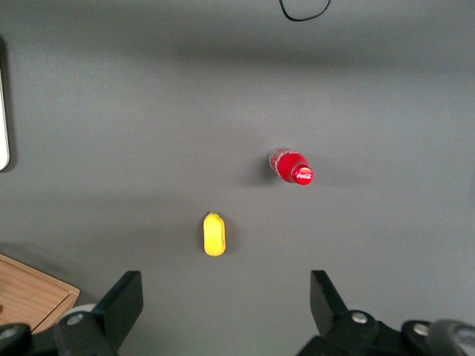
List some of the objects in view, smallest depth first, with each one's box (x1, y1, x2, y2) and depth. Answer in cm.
1. red Coca-Cola bottle: [269, 148, 314, 185], 46.7 cm
2. yellow block: [203, 213, 226, 257], 57.2 cm

